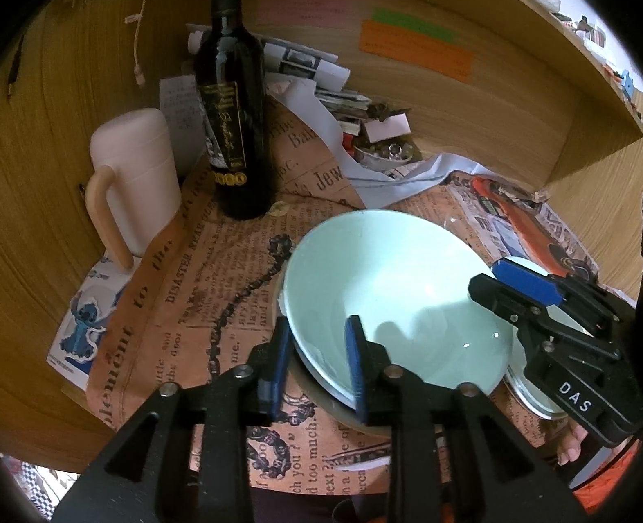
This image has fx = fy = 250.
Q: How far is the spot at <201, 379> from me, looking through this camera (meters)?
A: The camera is 0.150 m from the spot at <201, 379>.
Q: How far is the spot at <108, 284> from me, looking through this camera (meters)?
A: The camera is 0.162 m from the spot at <108, 284>.
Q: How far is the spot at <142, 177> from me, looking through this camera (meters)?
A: The camera is 0.165 m from the spot at <142, 177>.
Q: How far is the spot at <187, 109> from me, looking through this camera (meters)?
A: The camera is 0.230 m from the spot at <187, 109>.
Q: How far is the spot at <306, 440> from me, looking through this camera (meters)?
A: The camera is 0.132 m from the spot at <306, 440>.
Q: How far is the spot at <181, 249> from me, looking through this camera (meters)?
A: The camera is 0.236 m from the spot at <181, 249>.
